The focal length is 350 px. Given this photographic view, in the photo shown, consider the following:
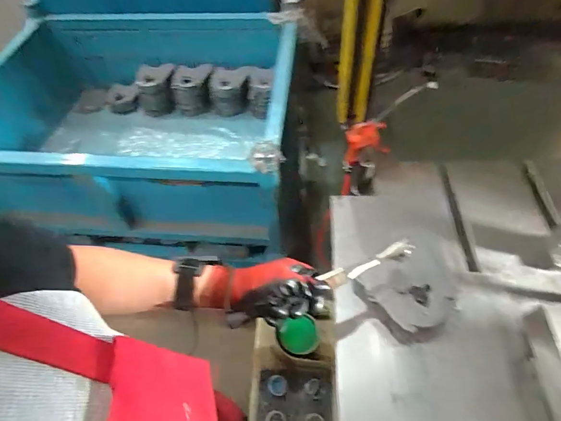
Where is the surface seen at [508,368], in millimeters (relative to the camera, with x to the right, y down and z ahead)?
(312, 217, 479)

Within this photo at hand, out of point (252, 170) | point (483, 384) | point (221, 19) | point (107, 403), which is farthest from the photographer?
point (221, 19)

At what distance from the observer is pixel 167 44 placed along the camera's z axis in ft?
4.065

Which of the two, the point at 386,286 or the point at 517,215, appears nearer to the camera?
the point at 386,286

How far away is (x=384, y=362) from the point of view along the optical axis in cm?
51.4

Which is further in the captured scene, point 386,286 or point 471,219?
point 471,219

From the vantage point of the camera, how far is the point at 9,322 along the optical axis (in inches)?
7.39

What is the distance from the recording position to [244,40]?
121.5cm

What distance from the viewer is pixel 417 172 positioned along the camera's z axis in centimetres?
69.9

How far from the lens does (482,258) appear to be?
0.600 m

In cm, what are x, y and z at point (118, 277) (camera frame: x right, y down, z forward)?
(-18.6, 7.7, 40.3)

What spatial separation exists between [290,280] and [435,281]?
0.237 metres

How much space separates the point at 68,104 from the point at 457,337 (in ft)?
4.309

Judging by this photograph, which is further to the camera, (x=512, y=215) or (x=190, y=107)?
(x=190, y=107)

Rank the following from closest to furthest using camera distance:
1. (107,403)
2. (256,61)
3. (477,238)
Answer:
(107,403) < (477,238) < (256,61)

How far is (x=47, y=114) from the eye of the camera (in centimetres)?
114.8

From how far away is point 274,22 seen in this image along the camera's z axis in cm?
111.6

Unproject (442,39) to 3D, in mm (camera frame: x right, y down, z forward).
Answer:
(914, -968, 1977)

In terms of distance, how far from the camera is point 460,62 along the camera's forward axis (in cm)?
206.0

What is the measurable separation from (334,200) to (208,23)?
86.0 centimetres

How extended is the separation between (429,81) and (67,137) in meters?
1.907

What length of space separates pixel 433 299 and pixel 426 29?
6.238 ft

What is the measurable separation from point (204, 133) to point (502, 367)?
41.49 inches
